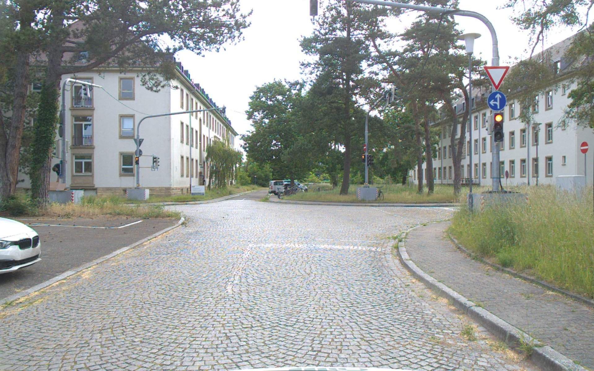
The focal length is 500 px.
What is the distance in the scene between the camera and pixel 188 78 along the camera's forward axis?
60.4 meters

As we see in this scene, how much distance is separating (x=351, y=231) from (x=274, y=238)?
3.34 m

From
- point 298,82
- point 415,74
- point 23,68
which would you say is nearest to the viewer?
point 23,68

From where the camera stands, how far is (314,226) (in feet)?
58.7

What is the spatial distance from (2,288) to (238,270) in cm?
366

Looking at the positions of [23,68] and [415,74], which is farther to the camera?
[415,74]

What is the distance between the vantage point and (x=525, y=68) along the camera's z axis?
61.0 ft

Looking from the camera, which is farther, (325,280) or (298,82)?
(298,82)

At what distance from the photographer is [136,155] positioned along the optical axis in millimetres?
48137

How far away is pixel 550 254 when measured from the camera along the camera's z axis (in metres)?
7.23

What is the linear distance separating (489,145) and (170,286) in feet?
228

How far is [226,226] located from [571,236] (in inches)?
487

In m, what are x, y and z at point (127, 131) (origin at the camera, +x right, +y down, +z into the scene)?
(-16.84, -4.72, 48.16)

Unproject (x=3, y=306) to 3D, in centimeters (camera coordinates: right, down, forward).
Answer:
(-399, 159, 669)

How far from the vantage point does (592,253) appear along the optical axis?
6.79 meters

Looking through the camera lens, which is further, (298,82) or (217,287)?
(298,82)

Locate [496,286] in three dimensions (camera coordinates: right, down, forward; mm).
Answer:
(2801, 1421, 7186)

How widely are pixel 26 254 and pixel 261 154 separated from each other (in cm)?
4906

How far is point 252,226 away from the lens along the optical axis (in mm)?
17708

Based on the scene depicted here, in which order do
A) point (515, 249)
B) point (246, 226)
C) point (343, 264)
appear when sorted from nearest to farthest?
point (515, 249), point (343, 264), point (246, 226)

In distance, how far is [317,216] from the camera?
74.5ft

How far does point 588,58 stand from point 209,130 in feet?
195

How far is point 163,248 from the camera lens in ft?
40.8
